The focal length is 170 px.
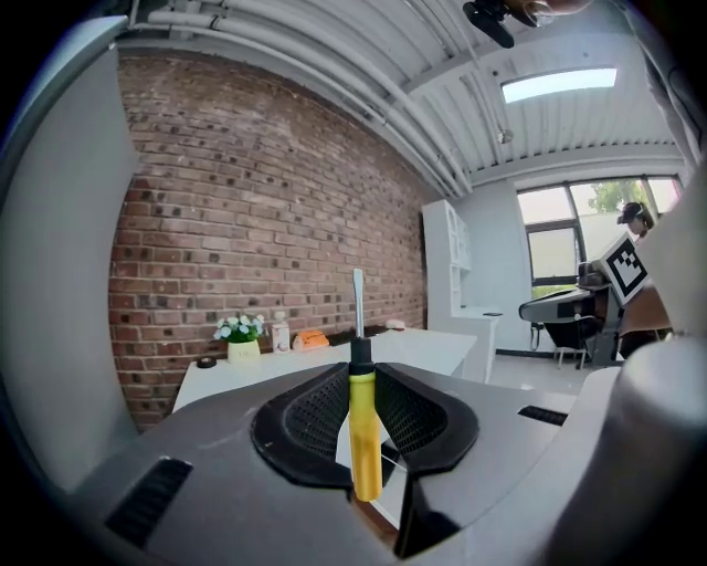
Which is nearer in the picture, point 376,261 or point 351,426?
point 351,426

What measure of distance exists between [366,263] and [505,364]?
7.378 ft

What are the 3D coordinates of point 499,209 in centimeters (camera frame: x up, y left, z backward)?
(109.8, -213.4, -196.9)

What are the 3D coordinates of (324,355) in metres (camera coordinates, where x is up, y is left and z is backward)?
(-0.313, 0.146, -0.669)

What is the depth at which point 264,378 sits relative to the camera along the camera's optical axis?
439 millimetres

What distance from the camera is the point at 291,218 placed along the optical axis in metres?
0.776

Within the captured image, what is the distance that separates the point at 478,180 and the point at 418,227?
67.54 inches

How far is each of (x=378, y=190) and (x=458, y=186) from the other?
1735 mm

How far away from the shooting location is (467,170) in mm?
2146

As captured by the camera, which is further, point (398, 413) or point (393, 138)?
point (393, 138)

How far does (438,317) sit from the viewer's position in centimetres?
151.0

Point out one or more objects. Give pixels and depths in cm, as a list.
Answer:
- screwdriver (365, 436): 9.0 cm

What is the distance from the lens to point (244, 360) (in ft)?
1.706

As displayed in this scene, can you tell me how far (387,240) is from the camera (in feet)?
4.264

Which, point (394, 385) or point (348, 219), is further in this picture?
point (348, 219)

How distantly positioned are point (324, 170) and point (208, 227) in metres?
0.726

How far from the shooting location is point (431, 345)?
752mm

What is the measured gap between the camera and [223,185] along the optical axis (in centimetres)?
55.2
